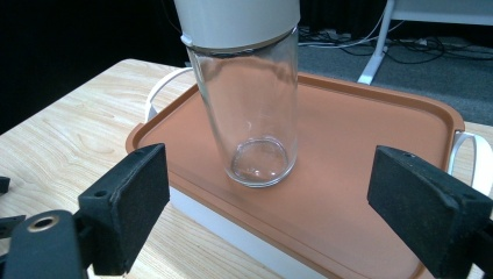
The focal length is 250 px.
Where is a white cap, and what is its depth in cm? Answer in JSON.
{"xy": [237, 20], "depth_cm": 10.7}
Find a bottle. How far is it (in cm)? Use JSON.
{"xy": [250, 116], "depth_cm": 14.5}
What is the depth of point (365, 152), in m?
0.201
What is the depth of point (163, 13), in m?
1.349
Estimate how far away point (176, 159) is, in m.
0.226
